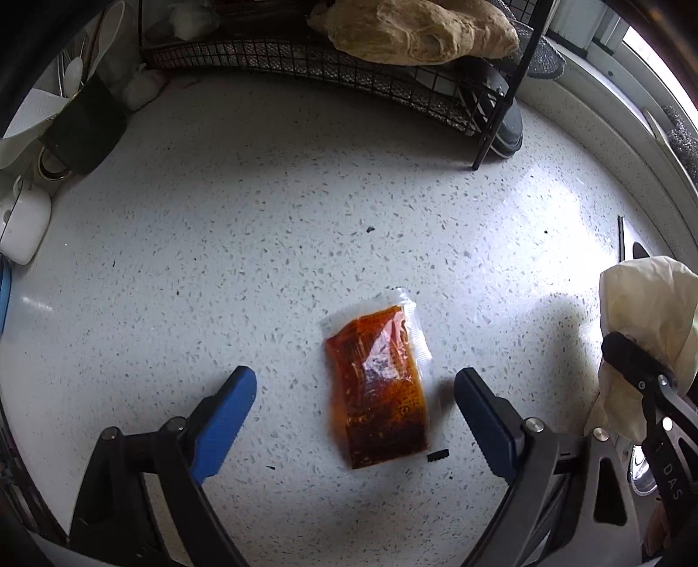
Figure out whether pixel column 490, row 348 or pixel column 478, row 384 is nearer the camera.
pixel column 478, row 384
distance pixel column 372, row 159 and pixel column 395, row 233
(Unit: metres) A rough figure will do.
about 0.05 m
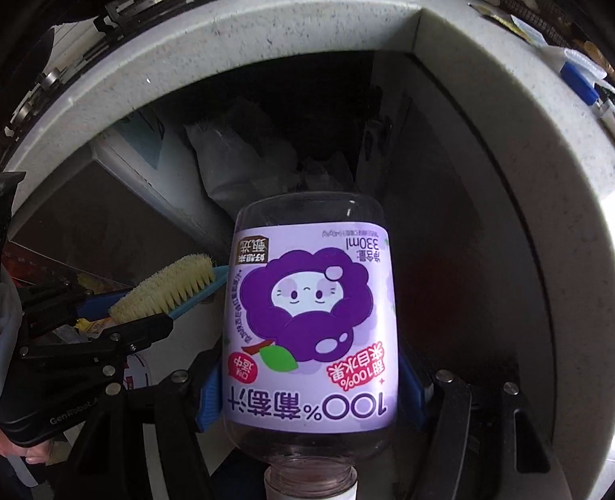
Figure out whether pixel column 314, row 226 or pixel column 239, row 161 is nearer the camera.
pixel column 314, row 226
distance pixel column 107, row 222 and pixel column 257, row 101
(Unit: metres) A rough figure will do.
about 0.35 m
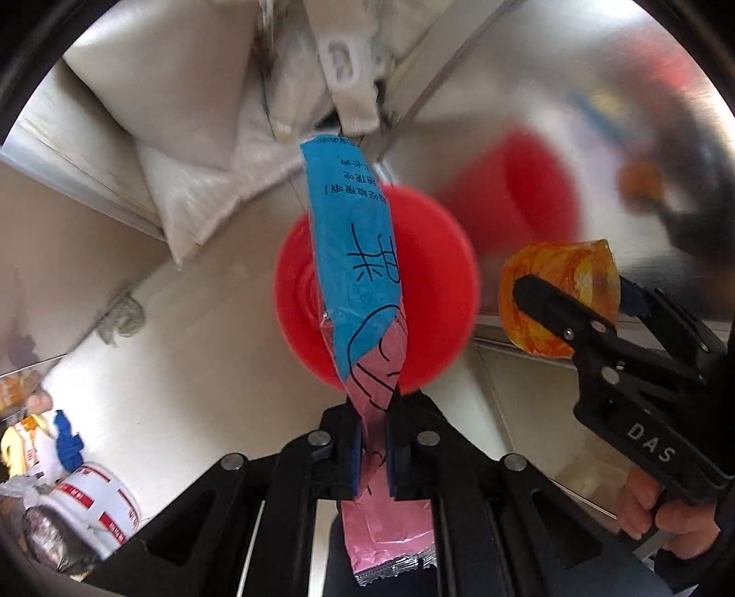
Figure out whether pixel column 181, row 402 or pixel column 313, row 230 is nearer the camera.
pixel column 313, row 230
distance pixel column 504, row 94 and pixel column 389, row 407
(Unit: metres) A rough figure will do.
about 0.27 m
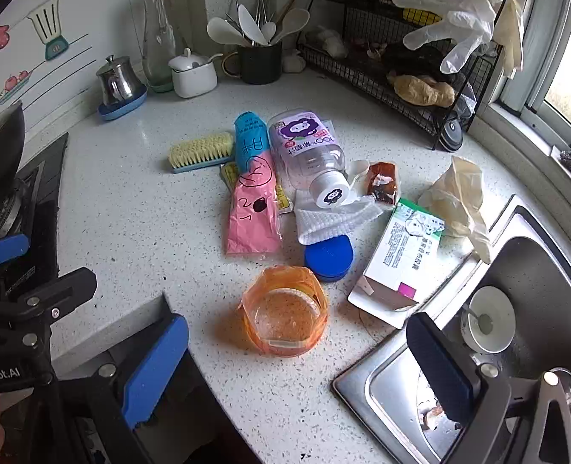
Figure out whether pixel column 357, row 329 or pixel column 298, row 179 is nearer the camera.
pixel column 357, row 329
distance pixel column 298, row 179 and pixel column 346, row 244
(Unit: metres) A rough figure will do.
about 0.08 m
